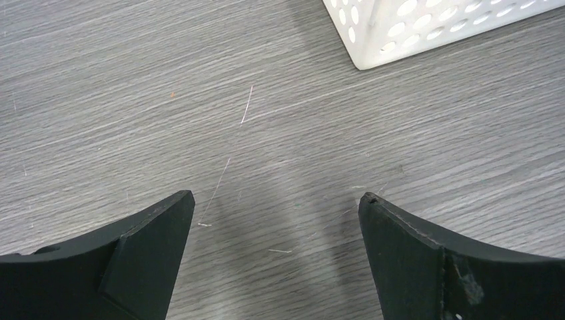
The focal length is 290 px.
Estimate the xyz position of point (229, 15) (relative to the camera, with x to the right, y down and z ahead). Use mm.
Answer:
(-37, -112, 216)

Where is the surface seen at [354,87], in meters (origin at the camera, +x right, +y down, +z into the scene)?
(0.050, -0.050, 0.189)

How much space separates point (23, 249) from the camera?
0.177m

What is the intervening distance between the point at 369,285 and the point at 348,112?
10.3 centimetres

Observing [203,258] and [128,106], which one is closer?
[203,258]

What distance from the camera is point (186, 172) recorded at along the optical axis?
182mm

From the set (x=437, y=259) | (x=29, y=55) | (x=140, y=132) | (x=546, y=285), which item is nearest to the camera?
(x=546, y=285)

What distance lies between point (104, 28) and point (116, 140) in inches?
3.92

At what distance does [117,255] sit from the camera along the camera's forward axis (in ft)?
0.267

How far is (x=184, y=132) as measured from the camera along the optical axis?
19.1 cm

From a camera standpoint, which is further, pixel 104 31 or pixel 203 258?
pixel 104 31

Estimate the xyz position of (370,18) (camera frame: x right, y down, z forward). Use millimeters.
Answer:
(46, -74, 146)

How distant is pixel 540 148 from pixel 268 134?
0.161 metres

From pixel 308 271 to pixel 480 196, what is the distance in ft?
0.349

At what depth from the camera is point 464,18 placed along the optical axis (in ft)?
0.513

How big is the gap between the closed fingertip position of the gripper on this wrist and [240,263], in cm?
4.5

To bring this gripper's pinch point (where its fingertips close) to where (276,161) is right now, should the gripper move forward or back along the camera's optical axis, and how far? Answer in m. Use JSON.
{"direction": "forward", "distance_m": 0.030}

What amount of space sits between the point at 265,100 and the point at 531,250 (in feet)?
0.567

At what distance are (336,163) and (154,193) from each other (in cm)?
11.5

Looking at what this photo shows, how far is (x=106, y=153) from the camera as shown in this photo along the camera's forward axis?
192mm

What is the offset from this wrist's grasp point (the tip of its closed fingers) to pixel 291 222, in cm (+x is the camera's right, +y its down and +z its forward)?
(1.0, 1.6, 1.8)

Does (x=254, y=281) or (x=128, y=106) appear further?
(x=128, y=106)

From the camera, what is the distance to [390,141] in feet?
0.578

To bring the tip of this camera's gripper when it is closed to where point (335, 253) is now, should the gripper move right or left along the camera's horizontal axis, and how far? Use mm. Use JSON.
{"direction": "right", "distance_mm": 34}

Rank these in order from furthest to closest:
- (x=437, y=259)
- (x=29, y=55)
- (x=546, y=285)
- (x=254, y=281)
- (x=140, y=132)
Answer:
(x=29, y=55) > (x=140, y=132) > (x=254, y=281) > (x=437, y=259) > (x=546, y=285)

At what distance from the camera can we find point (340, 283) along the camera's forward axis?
15.5 centimetres

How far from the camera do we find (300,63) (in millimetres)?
198
